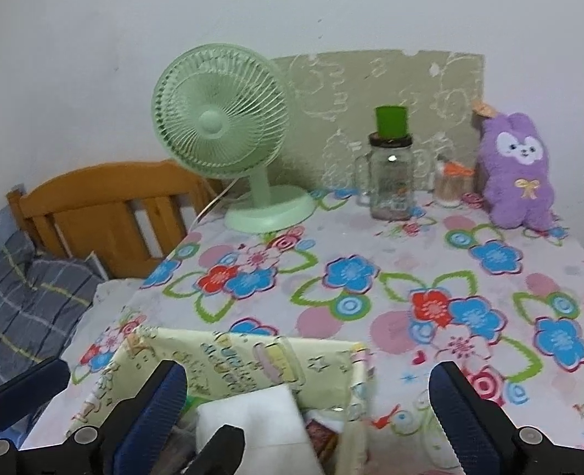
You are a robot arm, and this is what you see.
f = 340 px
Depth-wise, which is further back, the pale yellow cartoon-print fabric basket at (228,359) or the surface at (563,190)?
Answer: the surface at (563,190)
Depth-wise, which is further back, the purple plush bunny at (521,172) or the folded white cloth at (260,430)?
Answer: the purple plush bunny
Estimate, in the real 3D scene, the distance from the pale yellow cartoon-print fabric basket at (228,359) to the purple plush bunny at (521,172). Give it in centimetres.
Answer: 52 cm
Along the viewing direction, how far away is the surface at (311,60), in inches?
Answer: 23 in
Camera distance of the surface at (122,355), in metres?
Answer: 0.24 m
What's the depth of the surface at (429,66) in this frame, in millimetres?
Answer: 533 mm
